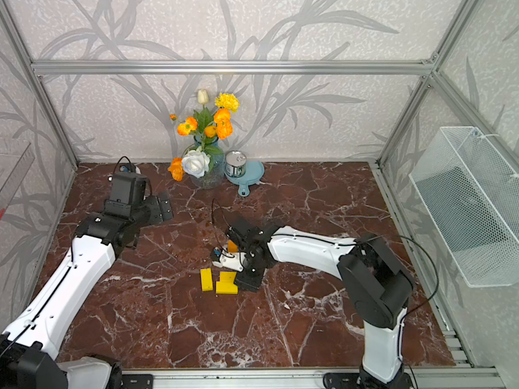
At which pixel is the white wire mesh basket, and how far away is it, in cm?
(513, 242), 59.6 cm
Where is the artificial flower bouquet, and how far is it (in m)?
(213, 121), 0.786 m
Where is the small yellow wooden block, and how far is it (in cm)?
(206, 274), 93.3 cm
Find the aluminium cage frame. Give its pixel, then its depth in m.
(44, 68), 0.951 m
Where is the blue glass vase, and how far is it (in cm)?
(205, 145), 100.9 cm
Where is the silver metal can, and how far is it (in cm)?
(235, 159), 116.3 cm
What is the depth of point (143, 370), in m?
0.794
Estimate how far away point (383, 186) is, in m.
1.199
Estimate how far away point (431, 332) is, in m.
0.841
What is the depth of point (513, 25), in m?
0.736
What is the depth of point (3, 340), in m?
0.405
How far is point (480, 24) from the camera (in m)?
0.823
